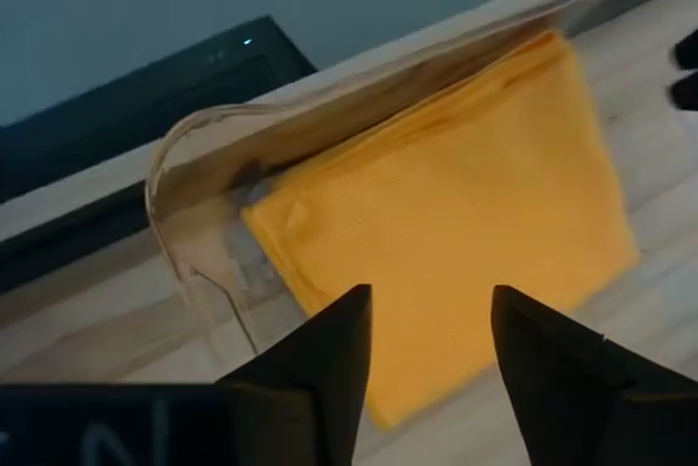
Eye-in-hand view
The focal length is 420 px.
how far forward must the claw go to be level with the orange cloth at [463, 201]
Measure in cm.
Roughly 14.5 cm.
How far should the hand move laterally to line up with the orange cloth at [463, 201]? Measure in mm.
26 mm to the right.
